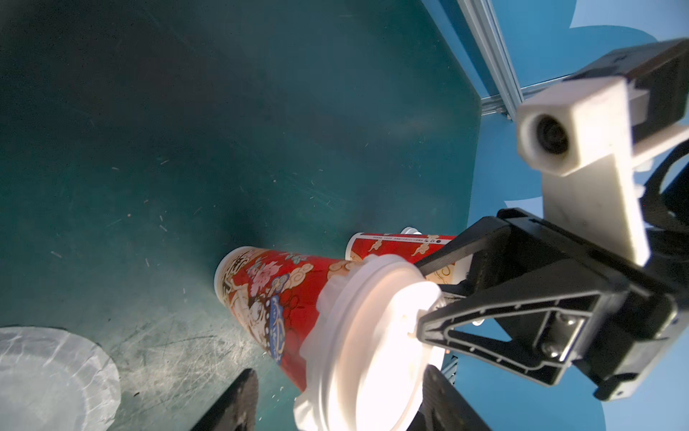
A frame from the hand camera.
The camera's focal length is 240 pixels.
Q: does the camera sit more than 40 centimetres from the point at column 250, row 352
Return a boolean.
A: false
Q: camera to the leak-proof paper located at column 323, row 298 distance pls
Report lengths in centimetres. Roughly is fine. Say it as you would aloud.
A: eleven centimetres
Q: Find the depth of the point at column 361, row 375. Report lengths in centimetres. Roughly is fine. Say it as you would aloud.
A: ten centimetres
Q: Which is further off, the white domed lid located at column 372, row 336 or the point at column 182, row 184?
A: the point at column 182, row 184
